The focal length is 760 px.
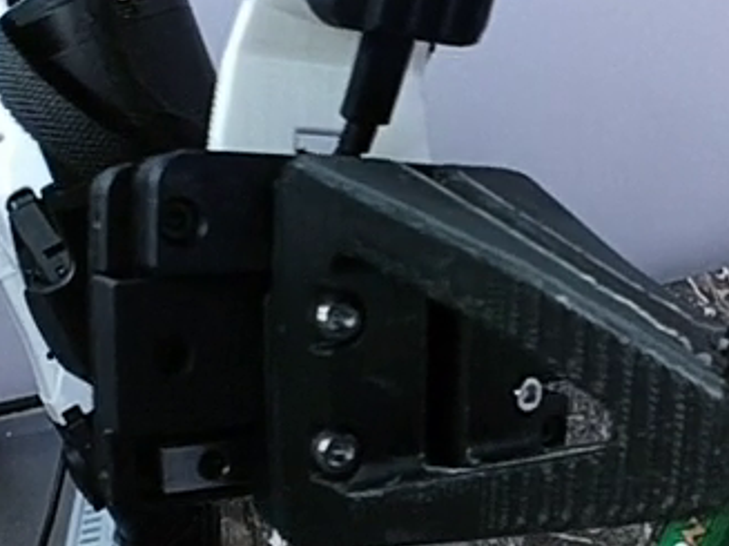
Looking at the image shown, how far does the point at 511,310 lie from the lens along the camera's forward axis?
0.09m

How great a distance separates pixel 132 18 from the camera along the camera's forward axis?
0.19 m

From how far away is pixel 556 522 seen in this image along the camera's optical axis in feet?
0.29

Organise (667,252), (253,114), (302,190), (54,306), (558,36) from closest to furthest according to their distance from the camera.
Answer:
(302,190)
(253,114)
(54,306)
(558,36)
(667,252)

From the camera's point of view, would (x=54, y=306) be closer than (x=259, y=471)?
No

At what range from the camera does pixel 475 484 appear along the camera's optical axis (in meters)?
0.10

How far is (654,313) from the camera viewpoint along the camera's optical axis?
0.292 ft

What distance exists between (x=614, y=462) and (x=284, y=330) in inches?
2.24

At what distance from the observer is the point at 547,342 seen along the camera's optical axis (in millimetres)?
89

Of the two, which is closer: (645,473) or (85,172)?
(645,473)

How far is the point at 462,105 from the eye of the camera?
650mm

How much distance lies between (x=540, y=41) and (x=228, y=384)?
581mm

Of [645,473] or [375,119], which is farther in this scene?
[375,119]

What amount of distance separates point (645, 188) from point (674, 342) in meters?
0.69

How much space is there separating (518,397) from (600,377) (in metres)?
0.05

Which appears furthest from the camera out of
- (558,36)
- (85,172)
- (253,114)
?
(558,36)

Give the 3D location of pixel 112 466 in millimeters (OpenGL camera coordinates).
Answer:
(-44, -33, -125)

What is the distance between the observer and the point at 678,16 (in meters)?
0.64

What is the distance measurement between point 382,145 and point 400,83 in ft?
0.04

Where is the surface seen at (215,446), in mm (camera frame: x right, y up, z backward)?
(-26, -30, -130)

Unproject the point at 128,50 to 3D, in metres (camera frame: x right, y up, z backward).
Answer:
(-0.062, 0.057, -0.186)

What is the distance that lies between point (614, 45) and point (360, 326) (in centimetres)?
61.5

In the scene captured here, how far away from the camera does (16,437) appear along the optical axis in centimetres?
67.9
